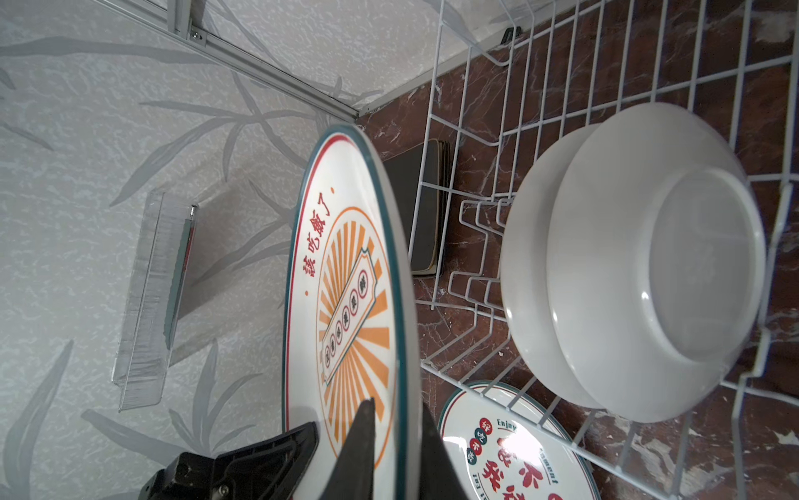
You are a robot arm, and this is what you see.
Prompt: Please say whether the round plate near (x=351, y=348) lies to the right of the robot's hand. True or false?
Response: False

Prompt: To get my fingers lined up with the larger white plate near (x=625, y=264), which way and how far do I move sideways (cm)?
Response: Looks like 12.6 cm right.

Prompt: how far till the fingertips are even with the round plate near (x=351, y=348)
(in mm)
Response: 46 mm ahead.

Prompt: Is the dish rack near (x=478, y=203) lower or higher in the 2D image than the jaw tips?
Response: The dish rack near (x=478, y=203) is higher in the 2D image.

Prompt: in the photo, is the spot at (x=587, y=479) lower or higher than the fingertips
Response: In the photo, the spot at (x=587, y=479) appears lower than the fingertips.

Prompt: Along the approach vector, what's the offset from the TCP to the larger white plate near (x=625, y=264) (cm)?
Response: Looks like 6.6 cm.

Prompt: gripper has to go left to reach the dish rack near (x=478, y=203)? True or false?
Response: False

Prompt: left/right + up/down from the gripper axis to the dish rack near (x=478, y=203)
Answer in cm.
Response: It's 13.5 cm right and 3.8 cm down in the gripper's frame.

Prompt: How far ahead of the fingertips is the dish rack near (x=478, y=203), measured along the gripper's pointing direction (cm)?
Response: 33.3 cm from the fingertips.

